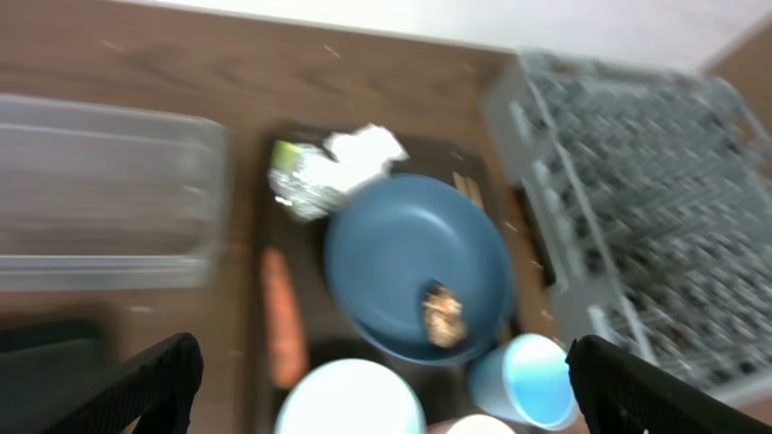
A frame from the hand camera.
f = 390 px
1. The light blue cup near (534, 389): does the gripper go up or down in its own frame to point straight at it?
Move the gripper down.
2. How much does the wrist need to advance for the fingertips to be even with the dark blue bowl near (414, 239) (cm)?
Roughly 33.6 cm ahead of the tips.
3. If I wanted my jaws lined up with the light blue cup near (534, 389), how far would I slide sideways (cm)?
14.4 cm right, more or less.
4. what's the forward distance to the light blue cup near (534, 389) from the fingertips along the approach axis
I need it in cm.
20.0 cm.
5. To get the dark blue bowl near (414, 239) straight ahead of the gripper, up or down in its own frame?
Shift down.
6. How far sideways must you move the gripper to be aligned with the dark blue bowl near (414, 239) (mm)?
It comes to 30 mm right.
